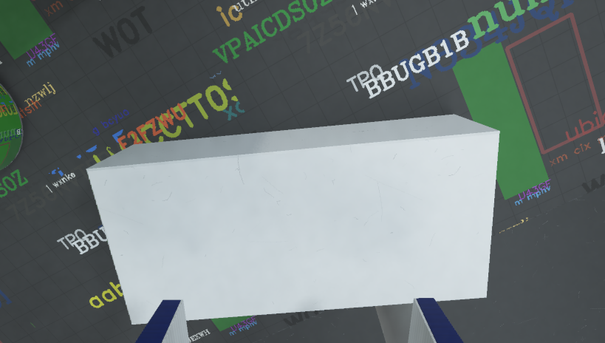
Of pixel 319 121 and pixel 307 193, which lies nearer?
pixel 307 193

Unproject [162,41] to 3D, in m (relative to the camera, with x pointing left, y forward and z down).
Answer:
(0.062, 0.156, -0.058)

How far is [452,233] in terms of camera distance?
0.459ft

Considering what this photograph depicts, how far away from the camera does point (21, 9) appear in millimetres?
152

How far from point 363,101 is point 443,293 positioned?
0.090 metres

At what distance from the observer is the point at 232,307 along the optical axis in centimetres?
15.0

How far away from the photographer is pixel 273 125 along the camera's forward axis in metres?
0.168

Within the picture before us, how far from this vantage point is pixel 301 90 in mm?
163

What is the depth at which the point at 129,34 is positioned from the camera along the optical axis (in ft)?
0.509

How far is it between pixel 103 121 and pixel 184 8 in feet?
0.214

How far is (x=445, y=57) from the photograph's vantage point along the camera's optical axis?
6.25 inches

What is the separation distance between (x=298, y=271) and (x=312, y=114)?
0.234ft

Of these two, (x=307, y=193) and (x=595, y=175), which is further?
(x=595, y=175)

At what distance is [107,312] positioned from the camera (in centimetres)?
20.0

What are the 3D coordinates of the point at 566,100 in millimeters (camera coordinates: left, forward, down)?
(-122, 165, -33)

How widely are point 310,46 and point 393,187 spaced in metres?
0.073
